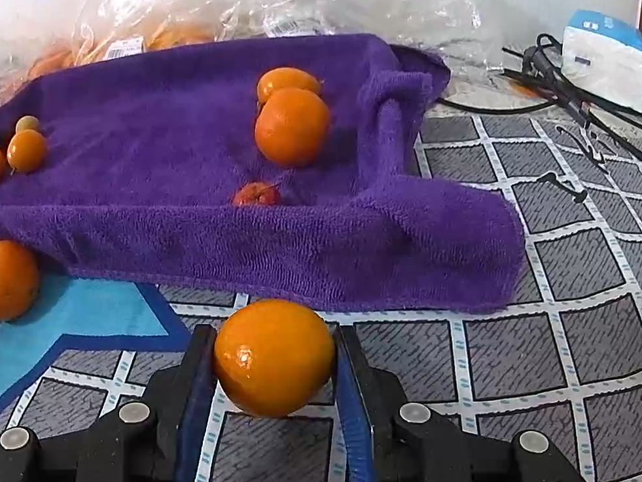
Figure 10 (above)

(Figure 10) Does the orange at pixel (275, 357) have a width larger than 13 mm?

Yep

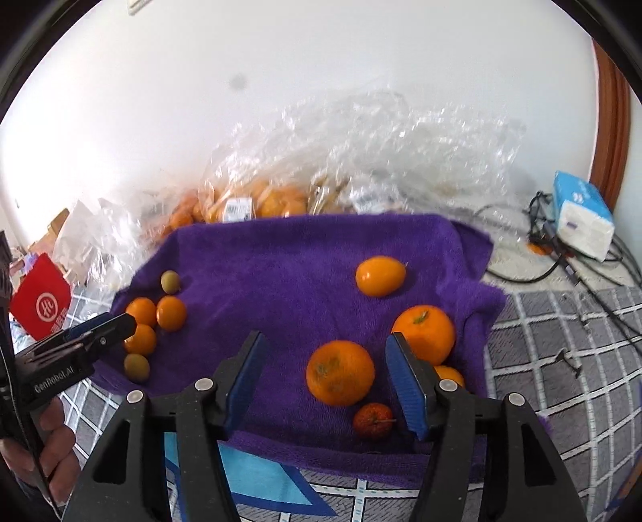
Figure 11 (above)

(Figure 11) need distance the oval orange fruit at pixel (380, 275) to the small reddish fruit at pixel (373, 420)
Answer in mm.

105 mm

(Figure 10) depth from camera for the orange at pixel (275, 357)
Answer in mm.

98 mm

